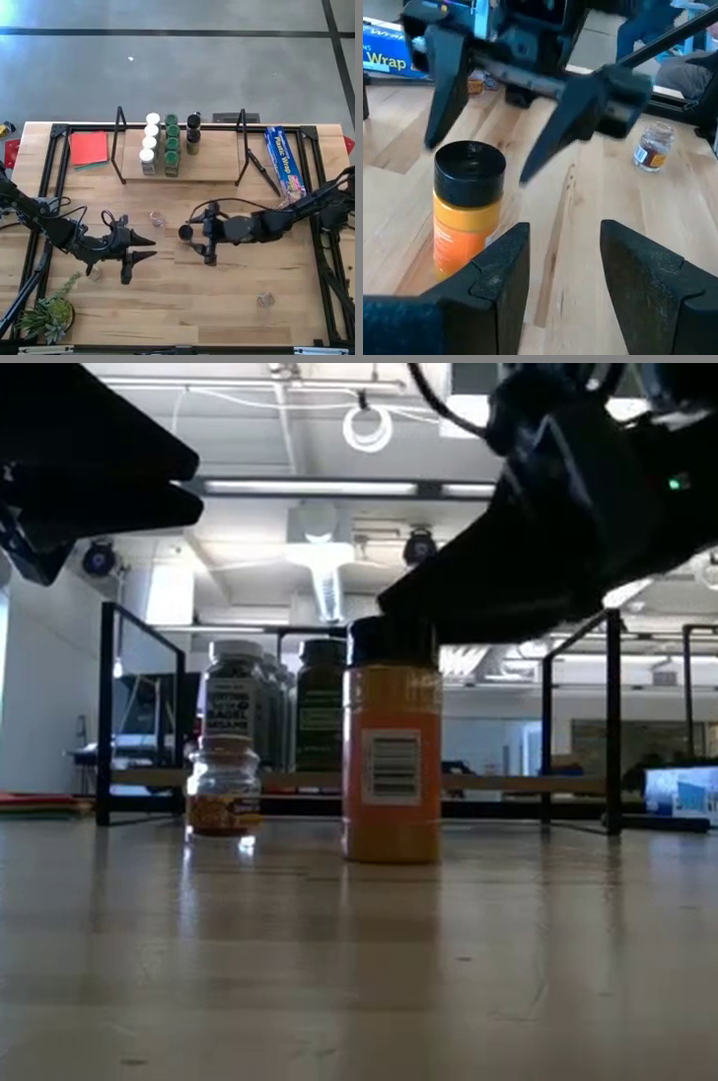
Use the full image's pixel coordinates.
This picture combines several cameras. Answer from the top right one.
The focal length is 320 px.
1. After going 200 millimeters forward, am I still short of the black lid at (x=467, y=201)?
no
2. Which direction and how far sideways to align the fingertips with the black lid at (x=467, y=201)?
About 49 millimeters left.
